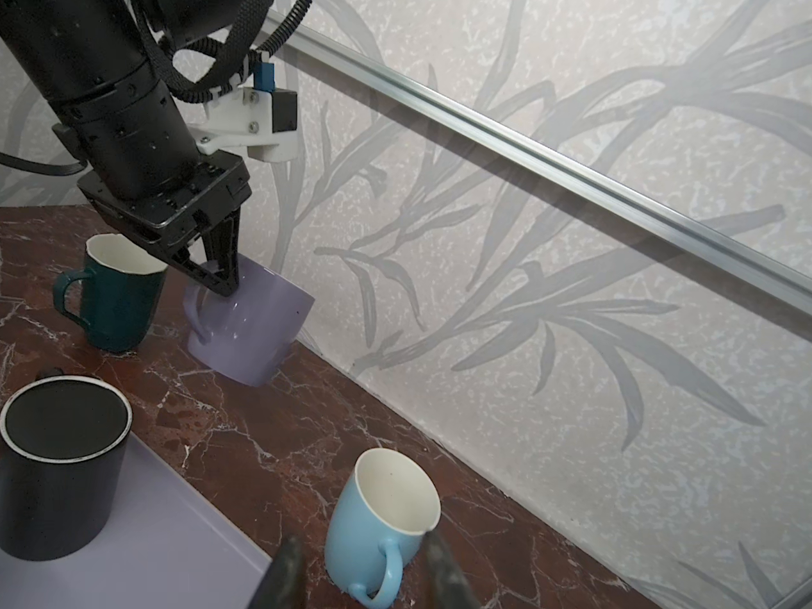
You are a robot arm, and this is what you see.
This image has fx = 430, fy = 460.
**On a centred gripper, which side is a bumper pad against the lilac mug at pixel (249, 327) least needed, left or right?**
right

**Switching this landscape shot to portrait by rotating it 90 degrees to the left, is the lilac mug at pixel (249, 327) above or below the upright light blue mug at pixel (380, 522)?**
below

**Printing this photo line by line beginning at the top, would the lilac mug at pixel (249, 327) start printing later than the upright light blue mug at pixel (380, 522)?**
no

